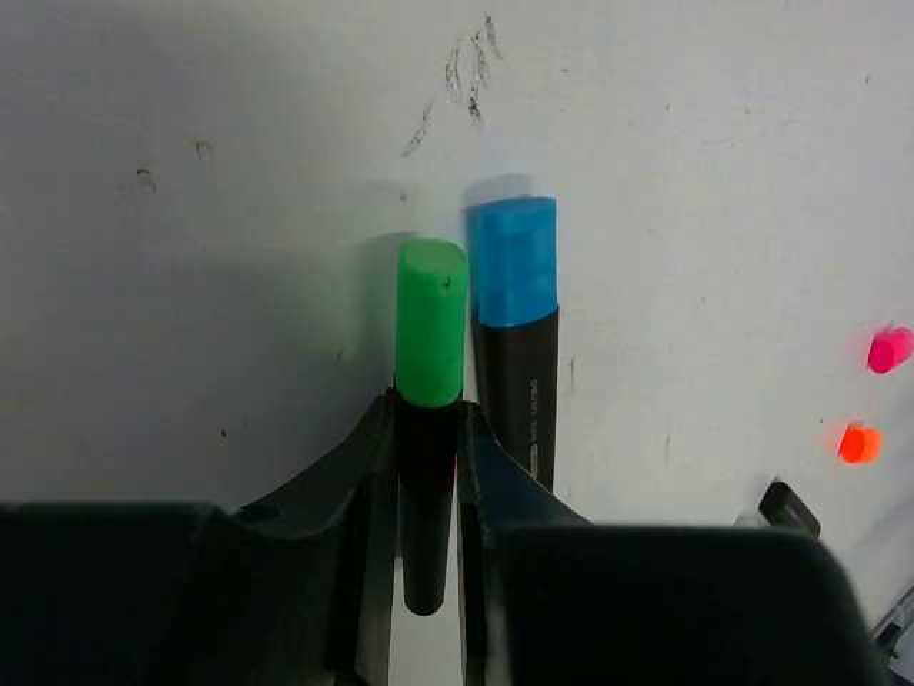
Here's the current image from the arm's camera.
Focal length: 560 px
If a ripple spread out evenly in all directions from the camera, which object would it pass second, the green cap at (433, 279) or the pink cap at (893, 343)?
the pink cap
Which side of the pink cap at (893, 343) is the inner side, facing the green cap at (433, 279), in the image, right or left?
left
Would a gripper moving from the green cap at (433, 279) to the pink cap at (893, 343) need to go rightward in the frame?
yes
